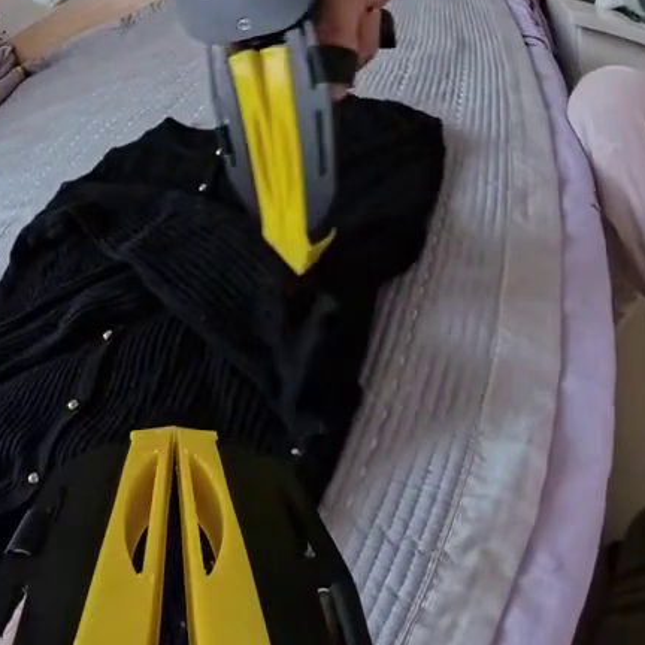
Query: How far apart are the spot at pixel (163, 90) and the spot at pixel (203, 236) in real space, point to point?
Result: 483 millimetres
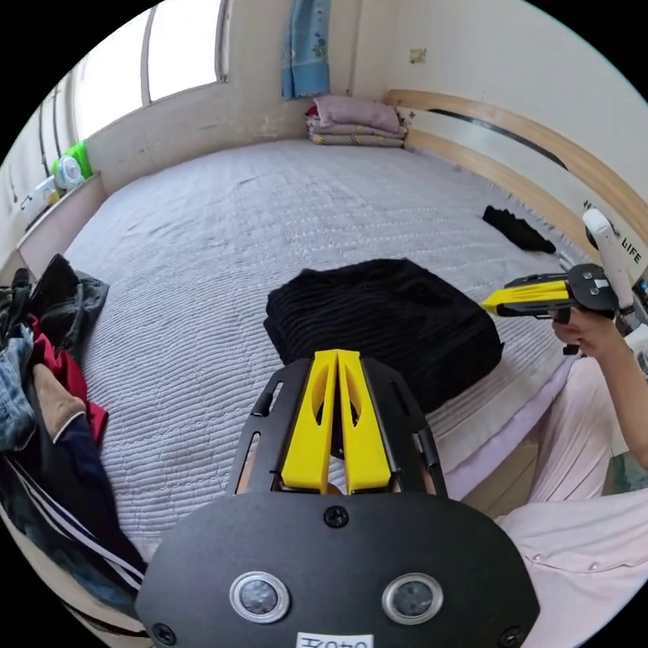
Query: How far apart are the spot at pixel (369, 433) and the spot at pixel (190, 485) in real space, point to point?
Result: 226 millimetres
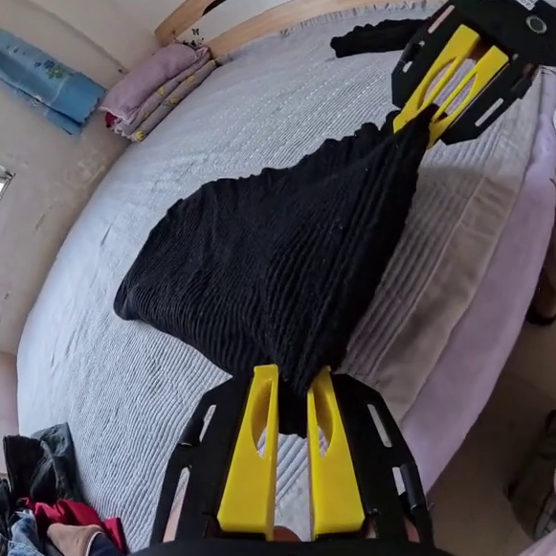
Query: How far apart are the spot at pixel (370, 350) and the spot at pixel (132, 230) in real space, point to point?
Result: 663 millimetres
